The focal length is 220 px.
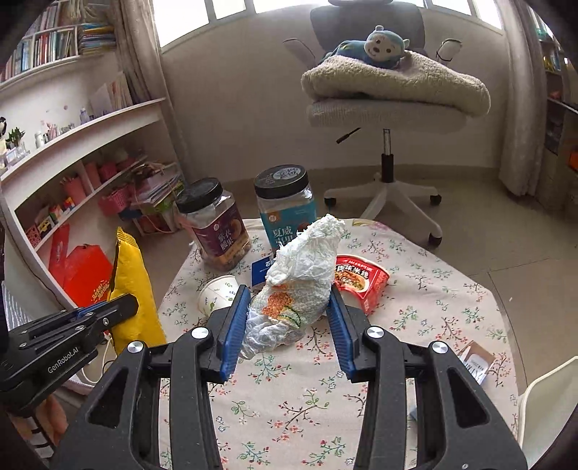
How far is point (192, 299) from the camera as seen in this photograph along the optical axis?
39.3 cm

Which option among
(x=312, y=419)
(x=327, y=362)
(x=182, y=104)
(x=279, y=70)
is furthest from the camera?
(x=182, y=104)

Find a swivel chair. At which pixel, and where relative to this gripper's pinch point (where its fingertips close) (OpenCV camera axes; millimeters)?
(386, 108), offset (246, -360, 328)

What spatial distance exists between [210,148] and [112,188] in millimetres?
666

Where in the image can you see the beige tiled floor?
(487, 224)

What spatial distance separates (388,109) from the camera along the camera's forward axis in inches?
17.96

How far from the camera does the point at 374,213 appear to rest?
2.638ft

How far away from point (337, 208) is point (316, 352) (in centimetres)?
83.5

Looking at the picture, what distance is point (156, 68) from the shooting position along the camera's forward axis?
801 mm

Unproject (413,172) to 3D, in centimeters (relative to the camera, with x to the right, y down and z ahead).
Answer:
(73.0, -37.5, 113.1)

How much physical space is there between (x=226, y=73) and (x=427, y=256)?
1.217 m

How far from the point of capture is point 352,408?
0.200 m

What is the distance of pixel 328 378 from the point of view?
24.1 centimetres

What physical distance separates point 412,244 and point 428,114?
34.4 centimetres

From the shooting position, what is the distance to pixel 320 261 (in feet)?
0.353

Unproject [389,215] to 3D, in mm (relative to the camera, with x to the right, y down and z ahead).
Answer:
(434, -90, 893)

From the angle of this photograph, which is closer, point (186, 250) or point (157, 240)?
point (186, 250)

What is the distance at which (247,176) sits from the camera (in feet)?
4.324

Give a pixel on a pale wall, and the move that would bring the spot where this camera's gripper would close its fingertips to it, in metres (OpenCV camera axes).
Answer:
(235, 108), offset (-0.294, -0.734, 0.919)

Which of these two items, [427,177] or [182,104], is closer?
[182,104]
